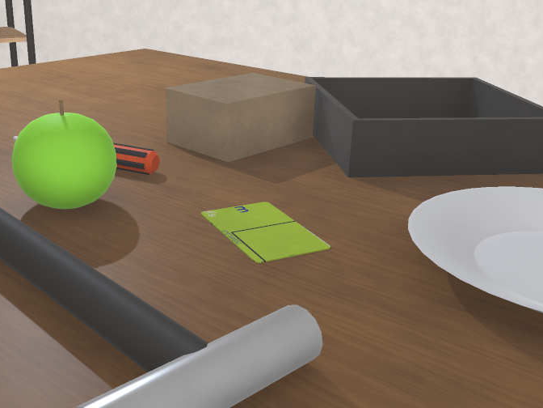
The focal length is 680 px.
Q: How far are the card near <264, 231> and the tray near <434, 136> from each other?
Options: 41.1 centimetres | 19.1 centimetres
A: 19.1 centimetres
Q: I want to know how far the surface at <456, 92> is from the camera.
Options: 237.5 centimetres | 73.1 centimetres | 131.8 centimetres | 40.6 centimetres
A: 73.1 centimetres
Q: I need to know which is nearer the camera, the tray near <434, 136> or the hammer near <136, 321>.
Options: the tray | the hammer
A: the hammer
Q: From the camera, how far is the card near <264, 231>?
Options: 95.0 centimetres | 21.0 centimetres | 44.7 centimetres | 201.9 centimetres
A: 44.7 centimetres
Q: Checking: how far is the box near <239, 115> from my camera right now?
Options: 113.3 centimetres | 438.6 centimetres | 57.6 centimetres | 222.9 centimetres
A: 57.6 centimetres
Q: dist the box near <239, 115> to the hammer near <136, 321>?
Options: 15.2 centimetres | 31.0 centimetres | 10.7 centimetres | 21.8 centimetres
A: 31.0 centimetres
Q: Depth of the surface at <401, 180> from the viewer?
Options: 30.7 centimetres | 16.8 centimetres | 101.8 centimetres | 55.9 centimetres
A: 55.9 centimetres
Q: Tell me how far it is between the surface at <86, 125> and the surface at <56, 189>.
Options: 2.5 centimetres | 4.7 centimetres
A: 4.7 centimetres
